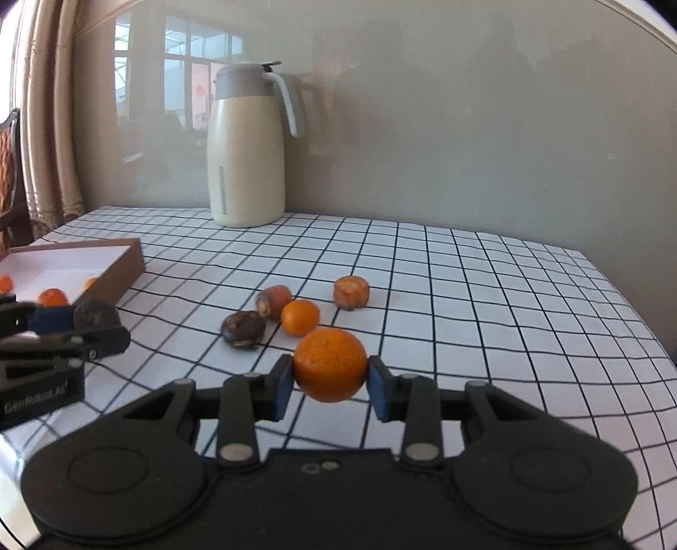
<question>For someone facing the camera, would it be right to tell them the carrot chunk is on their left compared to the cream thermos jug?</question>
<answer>Yes</answer>
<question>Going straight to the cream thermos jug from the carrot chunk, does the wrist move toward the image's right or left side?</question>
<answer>Left</answer>
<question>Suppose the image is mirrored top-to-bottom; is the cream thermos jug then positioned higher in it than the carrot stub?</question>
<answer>No</answer>
